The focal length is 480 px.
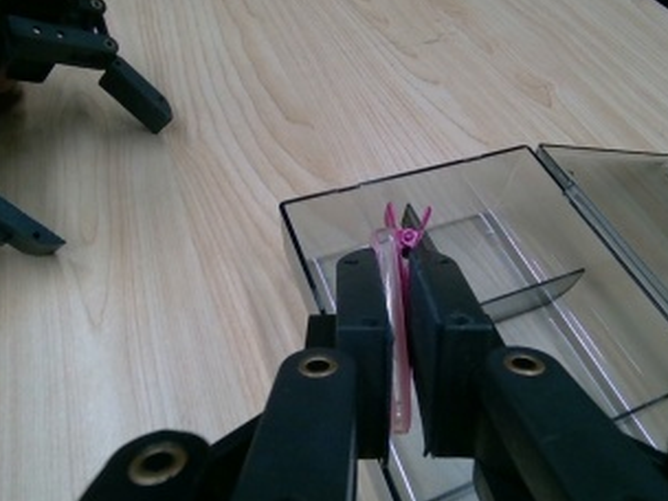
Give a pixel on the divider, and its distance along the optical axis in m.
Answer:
(535, 293), 0.207 m

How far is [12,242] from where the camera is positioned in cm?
21.9

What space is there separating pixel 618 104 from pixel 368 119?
0.588 ft

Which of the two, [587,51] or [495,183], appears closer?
[495,183]

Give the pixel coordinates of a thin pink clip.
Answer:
(394,321)

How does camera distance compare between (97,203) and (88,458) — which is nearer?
(88,458)

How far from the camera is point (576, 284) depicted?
0.751 feet

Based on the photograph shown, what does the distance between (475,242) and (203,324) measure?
0.462 feet

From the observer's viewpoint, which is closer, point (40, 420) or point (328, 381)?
point (328, 381)

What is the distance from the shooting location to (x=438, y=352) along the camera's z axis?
0.074 meters

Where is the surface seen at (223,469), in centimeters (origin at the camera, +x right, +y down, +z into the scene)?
(-1.4, 2.8, 6.2)

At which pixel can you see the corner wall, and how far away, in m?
(299, 255), 0.183 m

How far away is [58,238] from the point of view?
221 mm

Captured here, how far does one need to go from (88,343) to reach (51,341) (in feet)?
0.052

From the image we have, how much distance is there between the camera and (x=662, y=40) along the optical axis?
375 mm

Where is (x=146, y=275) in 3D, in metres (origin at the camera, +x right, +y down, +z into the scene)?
(-0.089, 0.012, 0.230)

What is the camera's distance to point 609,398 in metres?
0.199

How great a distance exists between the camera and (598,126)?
30.9cm

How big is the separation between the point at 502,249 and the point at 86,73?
0.922ft

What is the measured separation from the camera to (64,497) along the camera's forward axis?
175 millimetres
